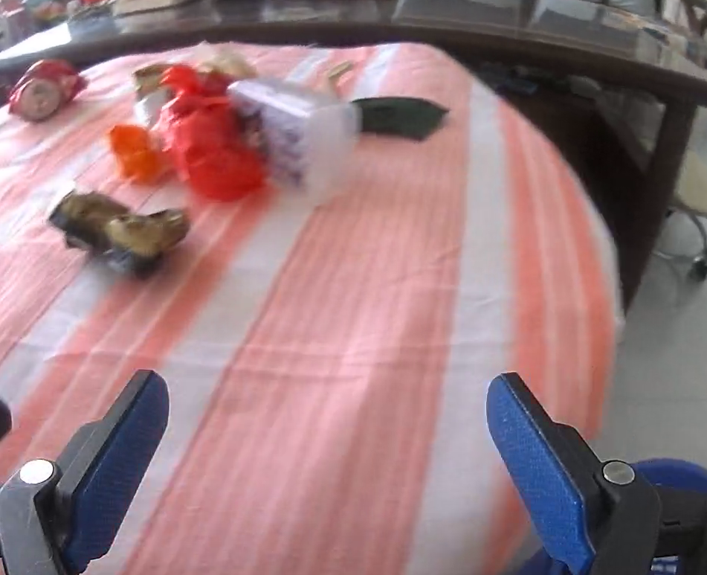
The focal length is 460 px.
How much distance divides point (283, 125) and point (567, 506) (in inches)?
9.03

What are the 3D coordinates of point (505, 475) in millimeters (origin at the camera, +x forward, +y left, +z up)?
(147, -54, -67)

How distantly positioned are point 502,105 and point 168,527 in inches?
15.80

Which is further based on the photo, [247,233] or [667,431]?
[667,431]

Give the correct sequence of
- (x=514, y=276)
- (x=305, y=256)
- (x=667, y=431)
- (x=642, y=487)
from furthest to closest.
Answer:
(x=667, y=431), (x=305, y=256), (x=514, y=276), (x=642, y=487)

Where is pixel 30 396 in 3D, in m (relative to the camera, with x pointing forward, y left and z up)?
(0.162, 0.141, -0.051)

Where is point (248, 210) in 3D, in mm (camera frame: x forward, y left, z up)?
(263, 62, 45)

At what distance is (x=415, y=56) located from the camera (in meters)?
0.46

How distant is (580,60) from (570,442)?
590mm

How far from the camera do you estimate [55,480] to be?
0.215 ft

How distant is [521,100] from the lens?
85.0 cm

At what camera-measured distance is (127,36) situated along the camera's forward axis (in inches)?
22.51

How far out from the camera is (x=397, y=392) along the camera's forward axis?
0.17 meters

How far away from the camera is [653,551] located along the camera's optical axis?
53 mm

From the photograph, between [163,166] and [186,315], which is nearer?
[186,315]

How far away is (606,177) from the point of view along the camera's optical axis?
2.654 feet

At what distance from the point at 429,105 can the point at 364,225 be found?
14.9 centimetres

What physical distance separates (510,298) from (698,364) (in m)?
0.81

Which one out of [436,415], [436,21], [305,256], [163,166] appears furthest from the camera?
[436,21]

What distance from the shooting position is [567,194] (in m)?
0.27

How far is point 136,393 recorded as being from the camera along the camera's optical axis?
9.6 centimetres

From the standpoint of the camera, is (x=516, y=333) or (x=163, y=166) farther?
(x=163, y=166)

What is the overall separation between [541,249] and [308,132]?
5.43 inches
